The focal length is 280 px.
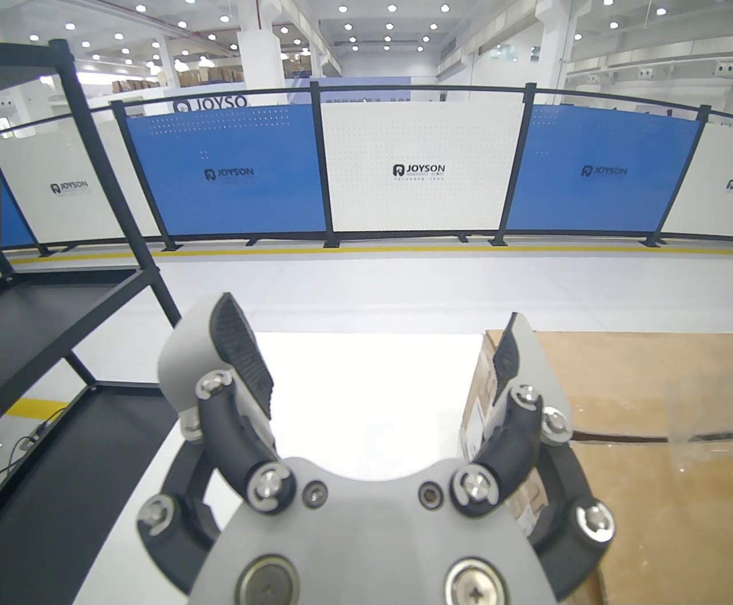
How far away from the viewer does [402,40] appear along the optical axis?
4.39 m

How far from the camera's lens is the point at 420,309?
163.8 cm

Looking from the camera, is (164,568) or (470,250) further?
(470,250)

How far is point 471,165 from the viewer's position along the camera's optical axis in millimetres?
2048

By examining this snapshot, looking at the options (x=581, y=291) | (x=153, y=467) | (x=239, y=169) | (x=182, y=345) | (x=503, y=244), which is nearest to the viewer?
(x=182, y=345)

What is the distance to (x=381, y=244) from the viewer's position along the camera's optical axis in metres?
2.42

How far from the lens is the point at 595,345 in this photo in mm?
222

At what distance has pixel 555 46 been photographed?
9.994 ft

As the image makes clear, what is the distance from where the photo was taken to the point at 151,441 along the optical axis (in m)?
0.56

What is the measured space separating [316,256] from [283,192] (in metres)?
0.57

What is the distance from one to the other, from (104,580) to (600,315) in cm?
207.5

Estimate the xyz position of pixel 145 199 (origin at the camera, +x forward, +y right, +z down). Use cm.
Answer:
(206.5, -180.0, -82.0)

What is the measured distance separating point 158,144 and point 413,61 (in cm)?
463.1

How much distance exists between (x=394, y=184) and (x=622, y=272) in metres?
1.84

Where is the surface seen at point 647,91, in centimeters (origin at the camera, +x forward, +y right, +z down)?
(316.7, 366.6, -283.1)

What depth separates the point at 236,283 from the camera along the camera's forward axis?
1884mm

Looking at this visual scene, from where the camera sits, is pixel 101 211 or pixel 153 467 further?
pixel 101 211

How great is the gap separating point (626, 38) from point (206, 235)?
5888 millimetres

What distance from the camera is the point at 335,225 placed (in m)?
2.33

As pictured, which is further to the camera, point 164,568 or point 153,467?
point 153,467

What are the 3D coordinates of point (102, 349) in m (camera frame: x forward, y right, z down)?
(1.308, -1.375, 0.235)

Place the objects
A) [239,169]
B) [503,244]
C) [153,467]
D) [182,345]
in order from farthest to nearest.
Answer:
1. [503,244]
2. [239,169]
3. [153,467]
4. [182,345]

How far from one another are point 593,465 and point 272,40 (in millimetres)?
4825
